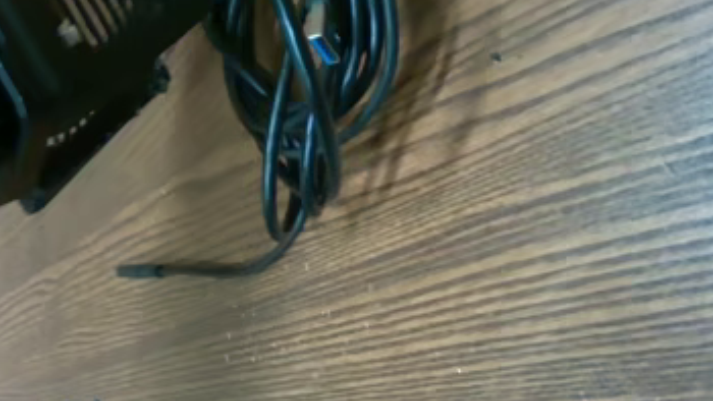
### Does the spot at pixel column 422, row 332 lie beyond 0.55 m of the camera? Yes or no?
no

